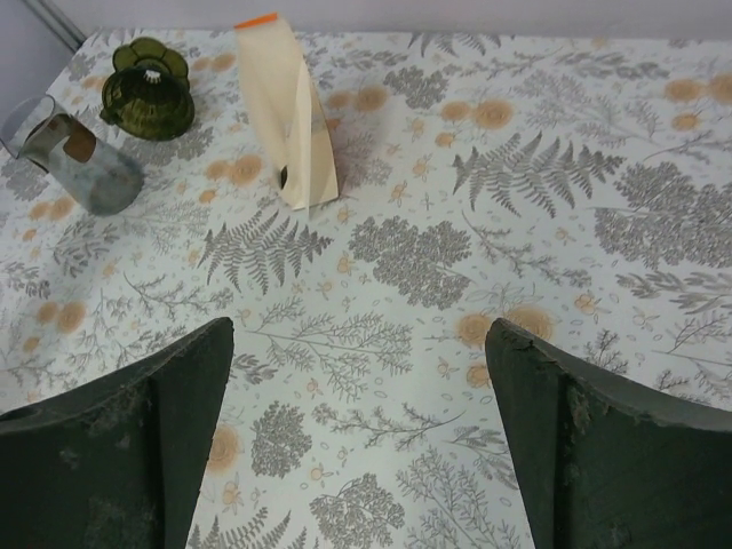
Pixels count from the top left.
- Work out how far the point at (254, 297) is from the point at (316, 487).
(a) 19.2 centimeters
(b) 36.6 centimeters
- (a) 19.2 centimeters
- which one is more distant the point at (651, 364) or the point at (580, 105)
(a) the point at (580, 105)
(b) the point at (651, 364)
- (a) the point at (580, 105)
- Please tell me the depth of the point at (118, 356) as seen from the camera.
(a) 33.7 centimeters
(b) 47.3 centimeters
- (b) 47.3 centimeters
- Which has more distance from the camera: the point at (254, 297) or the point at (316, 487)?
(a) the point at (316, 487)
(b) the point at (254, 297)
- (b) the point at (254, 297)
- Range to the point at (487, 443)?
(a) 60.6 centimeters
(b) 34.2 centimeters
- (b) 34.2 centimeters
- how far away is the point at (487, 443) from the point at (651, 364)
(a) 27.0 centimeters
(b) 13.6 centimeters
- (b) 13.6 centimeters
